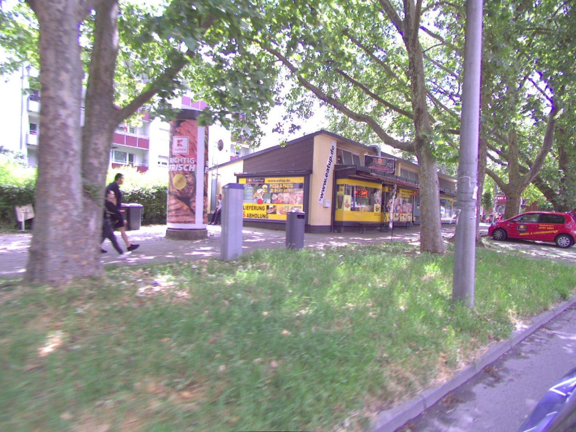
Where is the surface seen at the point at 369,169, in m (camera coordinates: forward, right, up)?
(16.73, 3.77, 2.07)

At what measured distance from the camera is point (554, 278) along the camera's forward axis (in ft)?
20.7

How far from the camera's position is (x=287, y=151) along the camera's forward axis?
16.7m

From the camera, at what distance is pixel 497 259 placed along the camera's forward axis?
8795 millimetres

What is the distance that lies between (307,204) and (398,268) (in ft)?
30.4

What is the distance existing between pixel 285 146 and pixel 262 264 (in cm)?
1072

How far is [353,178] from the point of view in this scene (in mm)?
16735

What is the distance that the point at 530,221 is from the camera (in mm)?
16601

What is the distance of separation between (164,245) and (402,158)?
16.7 m

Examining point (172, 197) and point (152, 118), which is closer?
point (152, 118)

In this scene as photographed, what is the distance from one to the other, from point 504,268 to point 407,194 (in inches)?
567

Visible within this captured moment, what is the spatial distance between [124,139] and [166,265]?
31918mm

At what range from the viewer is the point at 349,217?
1662 cm

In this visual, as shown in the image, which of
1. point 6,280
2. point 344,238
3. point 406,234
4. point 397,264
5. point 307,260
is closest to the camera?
point 6,280

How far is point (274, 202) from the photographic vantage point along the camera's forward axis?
656 inches

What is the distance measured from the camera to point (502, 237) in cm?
1737

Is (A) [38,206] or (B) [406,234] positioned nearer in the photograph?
(A) [38,206]

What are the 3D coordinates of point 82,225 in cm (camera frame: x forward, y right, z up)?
(443, -260, -12)

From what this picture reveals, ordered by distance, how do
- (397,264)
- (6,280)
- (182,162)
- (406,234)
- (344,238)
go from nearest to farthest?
(6,280)
(397,264)
(182,162)
(344,238)
(406,234)

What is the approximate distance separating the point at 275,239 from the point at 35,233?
8515 millimetres

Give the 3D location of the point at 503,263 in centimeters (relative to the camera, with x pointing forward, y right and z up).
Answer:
(853, 501, -106)

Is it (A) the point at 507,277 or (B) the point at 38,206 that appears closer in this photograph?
(B) the point at 38,206

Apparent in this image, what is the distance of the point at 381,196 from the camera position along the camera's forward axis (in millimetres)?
18563
